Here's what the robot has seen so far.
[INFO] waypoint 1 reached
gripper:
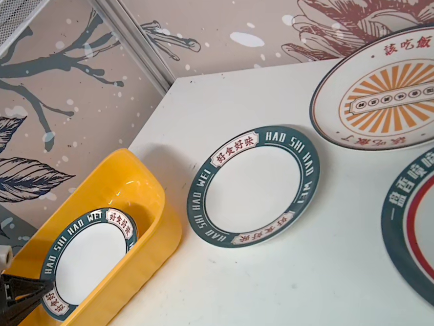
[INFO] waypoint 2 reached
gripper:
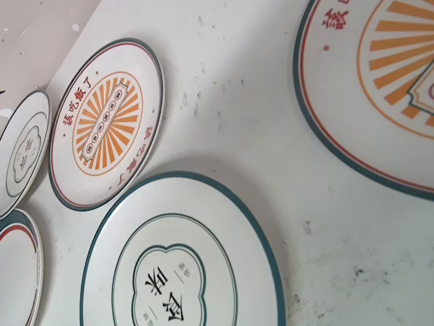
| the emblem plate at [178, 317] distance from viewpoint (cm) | 24 |
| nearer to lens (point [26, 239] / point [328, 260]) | point [328, 260] |
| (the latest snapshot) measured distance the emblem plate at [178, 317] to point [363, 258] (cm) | 13 |
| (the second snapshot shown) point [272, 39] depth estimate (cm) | 27 |
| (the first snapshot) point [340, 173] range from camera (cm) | 41 |
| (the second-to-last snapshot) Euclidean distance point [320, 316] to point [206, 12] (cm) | 50 |
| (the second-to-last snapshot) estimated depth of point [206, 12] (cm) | 62 |
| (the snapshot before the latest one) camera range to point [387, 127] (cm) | 42 |
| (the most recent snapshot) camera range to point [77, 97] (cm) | 38 |
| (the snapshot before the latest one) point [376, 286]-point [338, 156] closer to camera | point [376, 286] |
